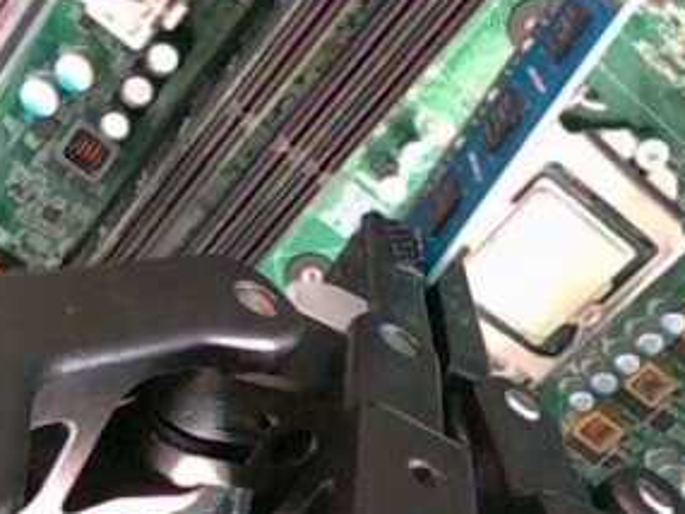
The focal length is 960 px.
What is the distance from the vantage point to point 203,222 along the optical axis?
217mm

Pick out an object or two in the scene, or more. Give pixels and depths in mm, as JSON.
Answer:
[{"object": "CPU", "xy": [563, 255], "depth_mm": 220}, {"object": "ram", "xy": [539, 102], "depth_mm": 158}]

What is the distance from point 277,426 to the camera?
0.114 m

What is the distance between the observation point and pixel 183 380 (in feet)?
0.361

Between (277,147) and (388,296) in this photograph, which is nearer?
(388,296)

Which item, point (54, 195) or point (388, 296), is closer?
point (388, 296)

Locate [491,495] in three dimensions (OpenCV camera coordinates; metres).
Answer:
(0.017, 0.028, 0.110)

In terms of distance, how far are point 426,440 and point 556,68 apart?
8.0 centimetres

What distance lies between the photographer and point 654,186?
21.5cm

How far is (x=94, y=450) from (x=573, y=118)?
5.44 inches

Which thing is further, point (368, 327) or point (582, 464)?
point (582, 464)

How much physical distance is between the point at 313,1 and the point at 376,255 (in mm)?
64

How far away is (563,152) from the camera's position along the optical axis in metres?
0.209

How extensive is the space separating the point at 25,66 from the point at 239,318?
0.396 ft

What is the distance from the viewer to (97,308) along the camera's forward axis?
0.100 metres

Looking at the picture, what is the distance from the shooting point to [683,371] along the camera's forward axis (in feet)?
0.781

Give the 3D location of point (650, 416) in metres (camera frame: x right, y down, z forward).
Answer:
(0.080, 0.042, 0.247)

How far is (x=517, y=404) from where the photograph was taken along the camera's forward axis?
0.127m
